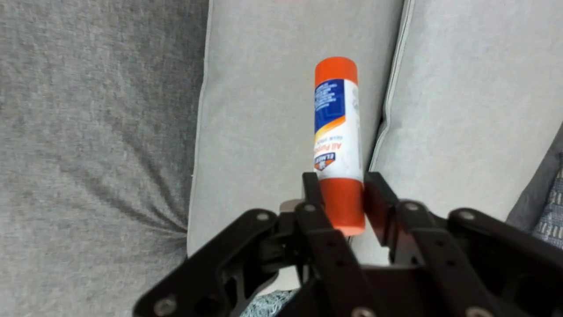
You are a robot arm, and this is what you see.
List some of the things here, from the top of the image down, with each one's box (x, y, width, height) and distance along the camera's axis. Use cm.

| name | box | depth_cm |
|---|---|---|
| gray fabric sofa | [0, 0, 563, 317] | 61.3 |
| light gray cushion | [370, 0, 193, 220] | 42.7 |
| light gray cushion | [187, 0, 215, 254] | 47.5 |

